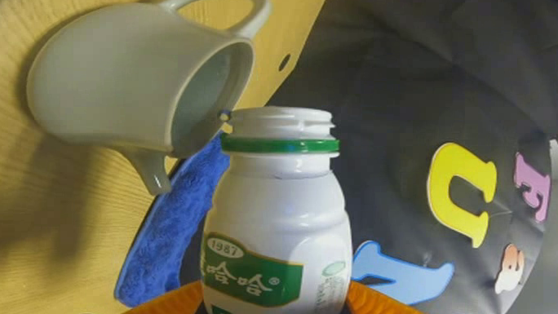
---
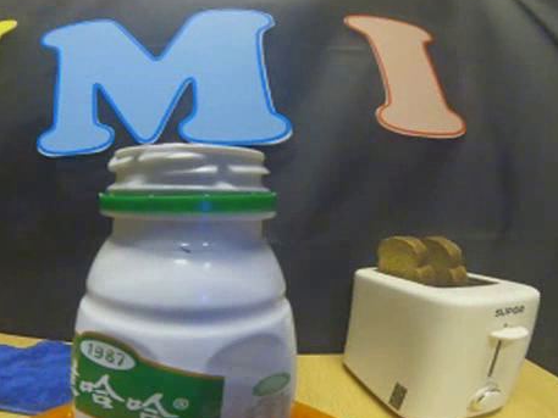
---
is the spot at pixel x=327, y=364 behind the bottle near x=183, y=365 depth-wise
yep

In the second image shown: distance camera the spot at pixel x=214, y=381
~6.9 cm

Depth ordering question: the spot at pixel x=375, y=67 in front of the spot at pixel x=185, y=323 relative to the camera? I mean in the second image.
nope

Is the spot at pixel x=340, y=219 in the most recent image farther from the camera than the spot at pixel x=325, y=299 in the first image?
yep

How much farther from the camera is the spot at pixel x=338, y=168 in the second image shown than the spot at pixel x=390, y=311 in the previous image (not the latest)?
41.9 cm

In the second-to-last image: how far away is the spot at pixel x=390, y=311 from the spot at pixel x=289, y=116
~10.4 cm

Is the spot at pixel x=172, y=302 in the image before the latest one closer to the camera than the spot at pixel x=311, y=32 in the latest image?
yep

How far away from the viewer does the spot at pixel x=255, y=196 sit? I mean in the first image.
~7.7 cm

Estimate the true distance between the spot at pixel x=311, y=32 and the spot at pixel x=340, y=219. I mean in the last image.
~32.6 cm

